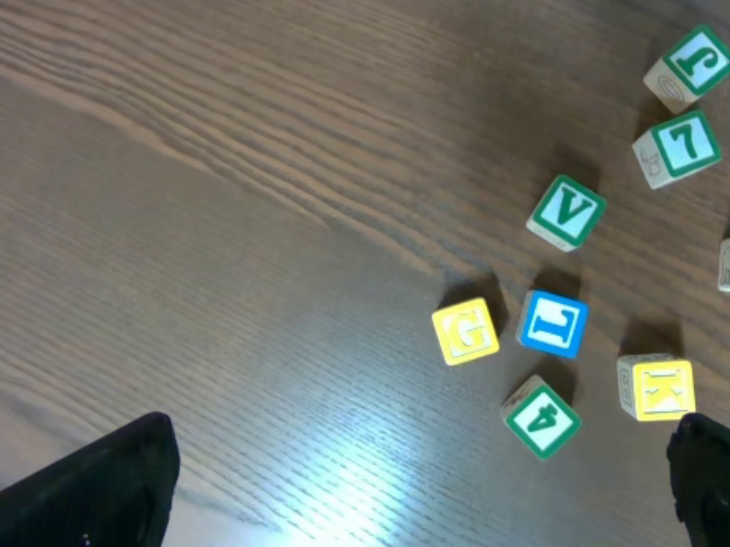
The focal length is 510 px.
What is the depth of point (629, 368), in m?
0.270
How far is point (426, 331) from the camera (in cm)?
30.7
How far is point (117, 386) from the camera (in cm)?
32.3
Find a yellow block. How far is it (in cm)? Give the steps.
Location: (462, 320)
Edges: (438, 340), (492, 323)
Size in pixels = sqrt((492 - 438)**2 + (340 - 323)**2) = 57 px
Actual size ~ 3.0 cm
Depth = focal length * actual size / size in pixels = 510 * 3.0 / 57 = 26.8 cm
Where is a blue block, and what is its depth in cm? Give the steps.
Location: (552, 320)
Edges: (522, 316), (582, 331)
Size in pixels = sqrt((582 - 522)**2 + (331 - 316)**2) = 62 px
Actual size ~ 3.2 cm
Depth = focal length * actual size / size in pixels = 510 * 3.2 / 62 = 26.3 cm
